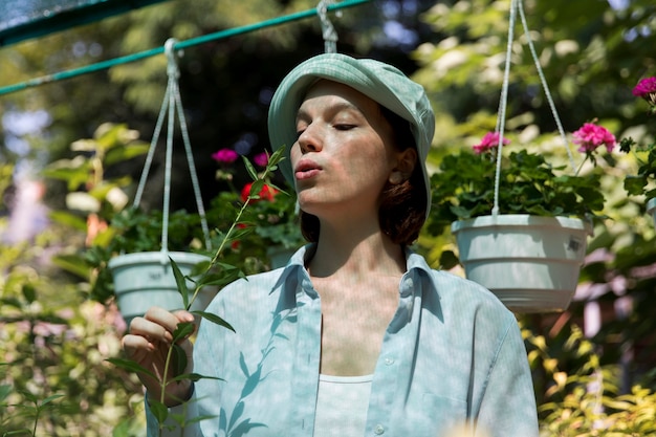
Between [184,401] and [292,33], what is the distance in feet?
26.4

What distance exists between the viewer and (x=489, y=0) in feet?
15.7

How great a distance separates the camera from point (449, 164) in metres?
2.30

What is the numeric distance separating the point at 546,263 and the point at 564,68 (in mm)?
2048

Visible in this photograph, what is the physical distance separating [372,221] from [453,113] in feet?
23.3

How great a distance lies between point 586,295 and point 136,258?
215cm

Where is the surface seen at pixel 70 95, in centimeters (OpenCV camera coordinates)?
(-265, -126, 1045)

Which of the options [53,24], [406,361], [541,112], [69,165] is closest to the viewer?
[406,361]

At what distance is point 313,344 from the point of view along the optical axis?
1629 mm

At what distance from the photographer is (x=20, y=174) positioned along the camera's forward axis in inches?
412

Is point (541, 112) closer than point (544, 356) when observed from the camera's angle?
No

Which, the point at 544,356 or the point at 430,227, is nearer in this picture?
the point at 430,227

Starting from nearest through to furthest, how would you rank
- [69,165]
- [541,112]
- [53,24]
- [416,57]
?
[53,24] < [69,165] < [416,57] < [541,112]

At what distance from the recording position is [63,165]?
346 cm

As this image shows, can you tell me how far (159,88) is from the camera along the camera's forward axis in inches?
354

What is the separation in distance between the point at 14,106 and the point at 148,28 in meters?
3.39

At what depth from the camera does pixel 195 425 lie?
63.3 inches

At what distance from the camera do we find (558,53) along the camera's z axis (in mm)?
4281

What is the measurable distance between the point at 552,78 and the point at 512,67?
0.16 m

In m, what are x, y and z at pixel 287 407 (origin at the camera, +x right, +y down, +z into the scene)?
(-0.06, 0.29, 1.59)

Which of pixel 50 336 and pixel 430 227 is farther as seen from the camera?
pixel 50 336

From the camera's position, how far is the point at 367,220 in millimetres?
1742

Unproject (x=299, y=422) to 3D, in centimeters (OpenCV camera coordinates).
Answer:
(-4, 31, 156)
